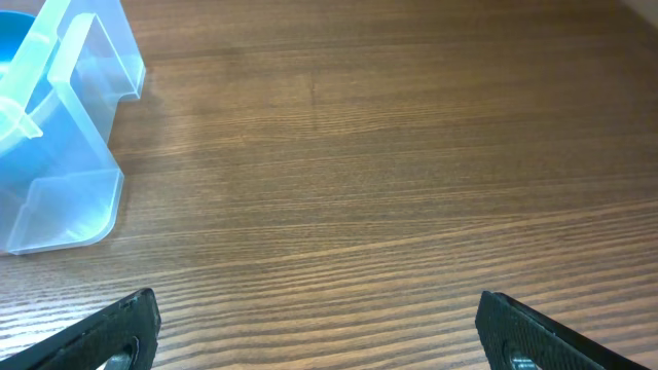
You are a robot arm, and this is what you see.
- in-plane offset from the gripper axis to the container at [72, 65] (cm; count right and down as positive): -18.1, -5.1
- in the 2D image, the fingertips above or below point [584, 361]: above
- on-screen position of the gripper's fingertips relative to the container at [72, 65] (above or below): below
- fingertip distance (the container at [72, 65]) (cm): 25.7
